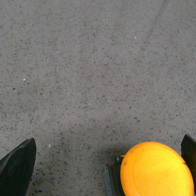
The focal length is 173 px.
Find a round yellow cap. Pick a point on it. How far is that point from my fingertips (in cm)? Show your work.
Where the fingertips would meet: at (104, 142), depth: about 10.2 cm
Round yellow cap: at (157, 175), depth: about 8.3 cm
Ahead = object depth - fingertip depth = 8.3 - 10.2 = -1.9 cm
Right of the fingertips: about 2.4 cm
Down from the fingertips: about 1.2 cm
Distance = sqrt(ahead^2 + right^2 + down^2) = sqrt((-1.9)^2 + 2.4^2 + 1.2^2) = 3.3 cm
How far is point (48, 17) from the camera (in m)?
0.27
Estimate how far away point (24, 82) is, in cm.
19.5
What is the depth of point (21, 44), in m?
0.23
